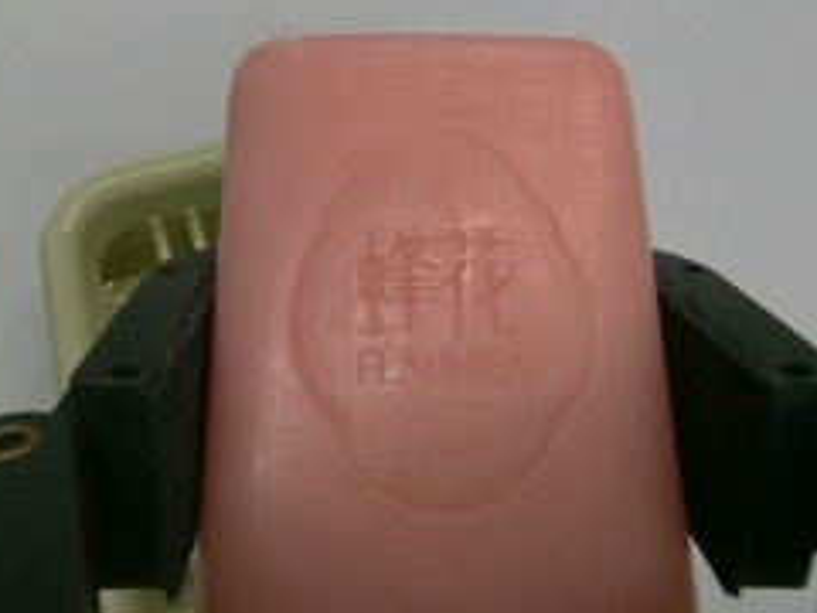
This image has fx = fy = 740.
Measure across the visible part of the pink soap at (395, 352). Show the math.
Physical size ≈ 4.4 cm
Edges: (216, 352), (662, 352)
Apparent size = 662 - 216 = 446 px
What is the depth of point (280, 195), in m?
0.075
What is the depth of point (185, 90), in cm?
21.7
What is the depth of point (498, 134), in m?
0.076
